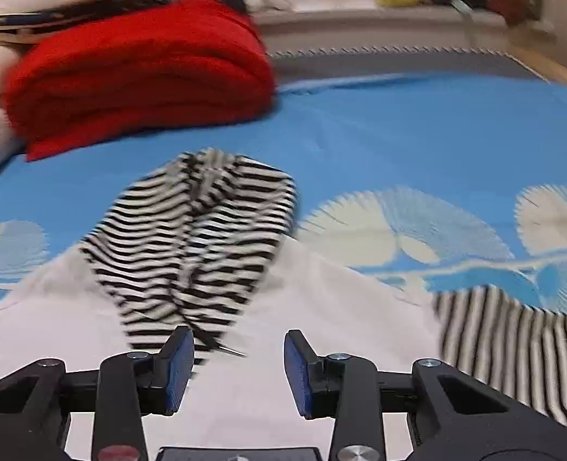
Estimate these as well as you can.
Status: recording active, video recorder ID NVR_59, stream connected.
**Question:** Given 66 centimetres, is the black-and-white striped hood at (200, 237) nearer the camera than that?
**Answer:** yes

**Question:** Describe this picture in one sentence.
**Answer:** A black two-fingered gripper is held over a white garment with black-and-white striped parts, spread on a blue patterned cover with a folded red cloth behind it.

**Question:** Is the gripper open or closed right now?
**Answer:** The gripper is open, with a gap between its two fingers.

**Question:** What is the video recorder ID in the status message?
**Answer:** NVR_59

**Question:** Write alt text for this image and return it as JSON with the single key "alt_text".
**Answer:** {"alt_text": "Black gripper above a white garment with striped fabric, lying on a blue patterned cover near a folded red cloth"}

